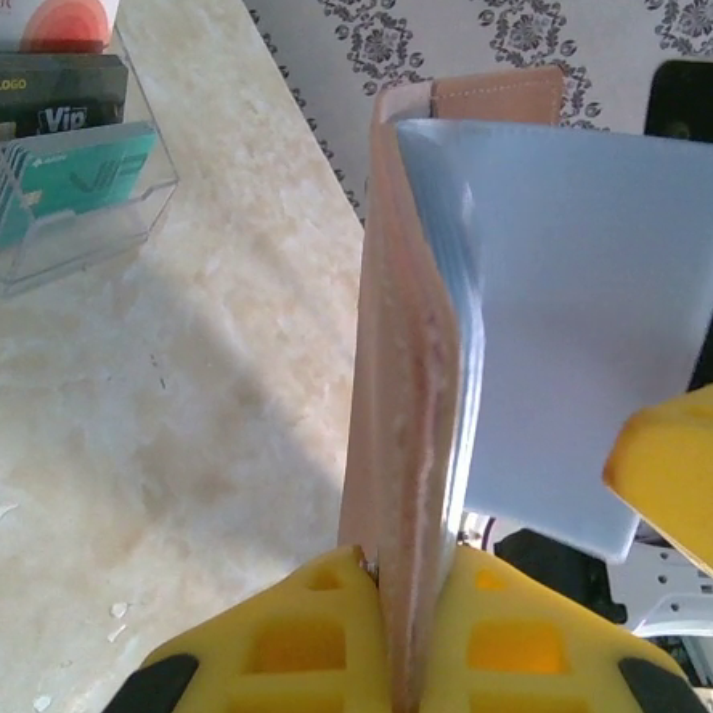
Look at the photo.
**Question:** With depth held fixed, what translation aligns the gripper with the grey-blue inner leaf located at (586, 291)?
**Answer:** right: 3.7 cm / up: 2.8 cm

**Question:** How far forward must the end effector still travel before its fingertips draw even with the grey-blue inner leaf located at (586, 291)?
**Answer:** 5.3 cm

